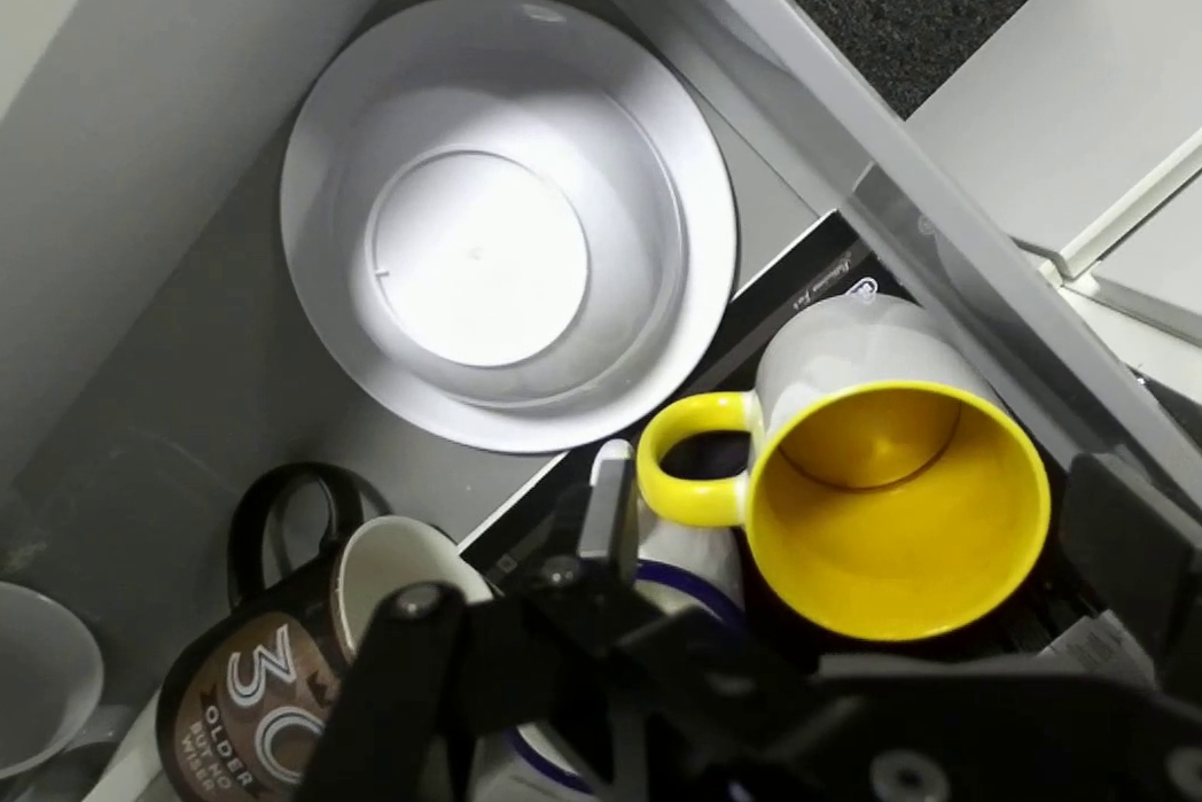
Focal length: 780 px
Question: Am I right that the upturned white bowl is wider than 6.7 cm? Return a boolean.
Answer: True

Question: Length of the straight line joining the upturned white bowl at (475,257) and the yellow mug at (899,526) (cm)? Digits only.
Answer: 16.9

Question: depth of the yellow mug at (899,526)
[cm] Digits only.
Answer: 27.5

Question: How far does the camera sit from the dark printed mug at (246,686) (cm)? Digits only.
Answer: 26.3

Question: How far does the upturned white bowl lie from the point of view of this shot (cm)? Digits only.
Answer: 24.9

